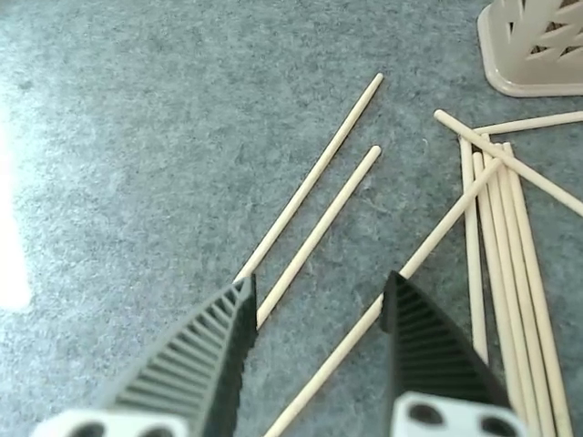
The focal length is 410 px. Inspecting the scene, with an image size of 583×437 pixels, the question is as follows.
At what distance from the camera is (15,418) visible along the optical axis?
20.7 cm

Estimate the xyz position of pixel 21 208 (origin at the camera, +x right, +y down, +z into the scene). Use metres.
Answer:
(-0.162, -0.006, 0.249)

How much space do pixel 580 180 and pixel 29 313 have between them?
1.015ft

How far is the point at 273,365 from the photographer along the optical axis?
0.205m

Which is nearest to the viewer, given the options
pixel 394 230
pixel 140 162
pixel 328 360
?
pixel 328 360

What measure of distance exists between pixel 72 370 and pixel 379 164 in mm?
199

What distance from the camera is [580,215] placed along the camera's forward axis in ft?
0.711

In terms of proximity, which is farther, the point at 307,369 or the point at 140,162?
the point at 140,162

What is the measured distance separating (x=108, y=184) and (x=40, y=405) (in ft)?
0.407

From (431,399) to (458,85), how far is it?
22.5cm

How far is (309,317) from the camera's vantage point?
212 millimetres

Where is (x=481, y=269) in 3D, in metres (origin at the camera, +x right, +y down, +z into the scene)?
(0.098, 0.026, 0.212)

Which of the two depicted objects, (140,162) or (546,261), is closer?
(546,261)

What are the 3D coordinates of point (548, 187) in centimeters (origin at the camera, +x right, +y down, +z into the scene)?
(13.6, -1.7, 21.7)

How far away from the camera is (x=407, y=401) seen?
0.244ft

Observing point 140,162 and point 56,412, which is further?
point 140,162

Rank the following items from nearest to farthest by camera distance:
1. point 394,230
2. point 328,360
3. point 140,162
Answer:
point 328,360 < point 394,230 < point 140,162

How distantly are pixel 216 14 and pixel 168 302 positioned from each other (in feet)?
0.661

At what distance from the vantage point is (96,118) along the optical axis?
0.268 meters

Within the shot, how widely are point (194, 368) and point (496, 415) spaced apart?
0.059 metres

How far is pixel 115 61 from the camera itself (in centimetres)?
28.3

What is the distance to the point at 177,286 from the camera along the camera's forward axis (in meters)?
0.224

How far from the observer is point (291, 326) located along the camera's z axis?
211mm
